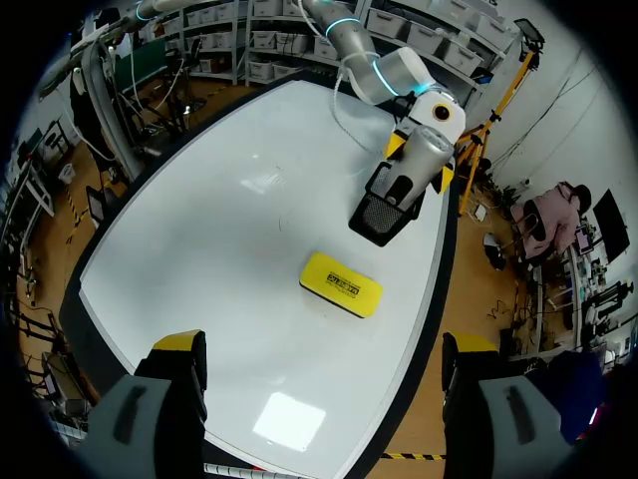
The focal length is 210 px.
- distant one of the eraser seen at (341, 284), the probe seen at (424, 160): The eraser
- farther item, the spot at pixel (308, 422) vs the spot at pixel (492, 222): The spot at pixel (492, 222)
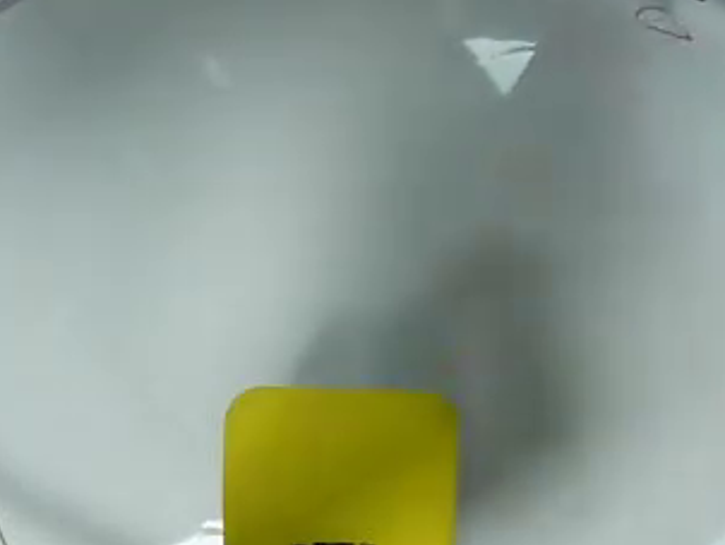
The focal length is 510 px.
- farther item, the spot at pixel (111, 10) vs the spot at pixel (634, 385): The spot at pixel (111, 10)
